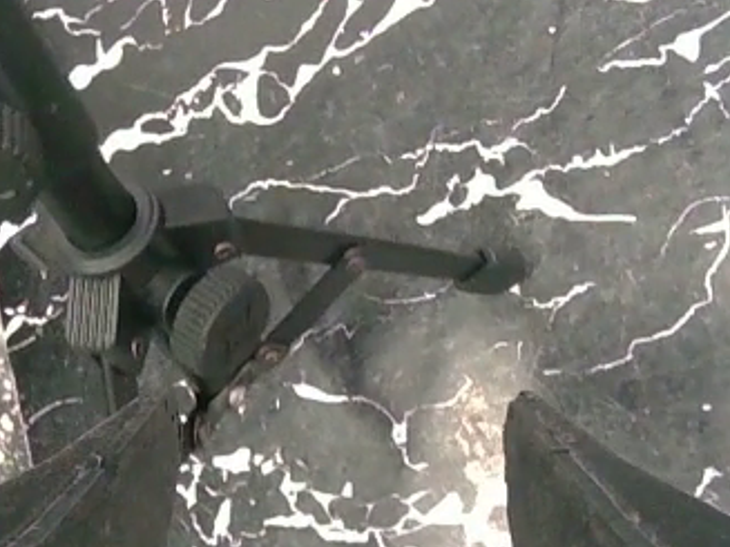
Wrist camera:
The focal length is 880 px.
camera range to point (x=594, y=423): 25.0 centimetres
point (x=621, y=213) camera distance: 25.2 centimetres
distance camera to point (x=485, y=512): 25.9 centimetres
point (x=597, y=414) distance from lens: 25.0 centimetres
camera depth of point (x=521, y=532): 13.1 centimetres
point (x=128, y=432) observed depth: 12.1 centimetres
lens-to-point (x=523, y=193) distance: 26.3 centimetres
